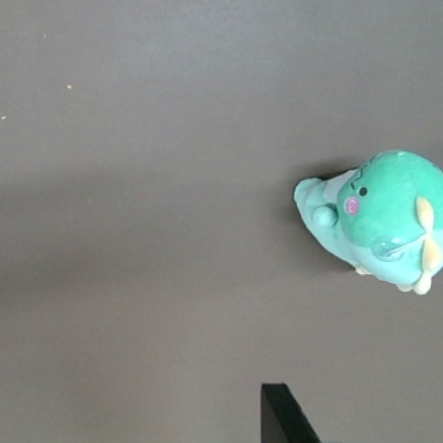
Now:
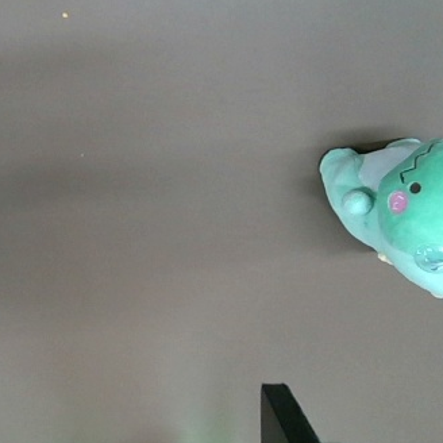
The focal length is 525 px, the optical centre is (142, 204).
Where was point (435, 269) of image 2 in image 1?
[389, 256]
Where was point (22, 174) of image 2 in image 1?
[39, 222]
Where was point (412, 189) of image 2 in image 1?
[361, 193]
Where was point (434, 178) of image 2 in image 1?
[376, 181]
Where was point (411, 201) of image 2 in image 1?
[361, 203]
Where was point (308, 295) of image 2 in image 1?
[301, 315]
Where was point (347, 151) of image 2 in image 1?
[314, 180]
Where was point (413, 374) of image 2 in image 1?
[413, 390]
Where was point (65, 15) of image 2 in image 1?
[70, 87]
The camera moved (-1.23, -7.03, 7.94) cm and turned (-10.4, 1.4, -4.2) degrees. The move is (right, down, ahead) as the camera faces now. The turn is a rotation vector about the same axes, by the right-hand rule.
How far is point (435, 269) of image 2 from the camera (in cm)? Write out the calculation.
Same point in image 1: (389, 256)
Lens distortion: small
With the camera's turn undone = (389, 256) rotated by (10.4, -1.4, 4.2) degrees = (372, 178)
Shift in y = 178 - 269 = -91 px
Pixels from centre = 178 - 204 = -26 px
Depth = (focal length · move down - pixels from centre · move ahead) / shift = (525 · (-7.03) - (-26) · 7.94) / (-91) = (-3690.75 - (-206.44)) / (-91) = -3484.31 / (-91) = 38.3 cm
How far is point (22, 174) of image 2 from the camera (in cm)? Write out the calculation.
Same point in image 1: (39, 222)
Lens distortion: small
With the camera's turn undone = (39, 222) rotated by (10.4, -1.4, 4.2) degrees = (27, 118)
Shift in y = 118 - 174 = -56 px
Pixels from centre = 118 - 204 = -86 px
Depth = (focal length · move down - pixels from centre · move ahead) / shift = (525 · (-7.03) - (-86) · 7.94) / (-56) = (-3690.75 - (-682.84)) / (-56) = -3007.91 / (-56) = 53.7 cm
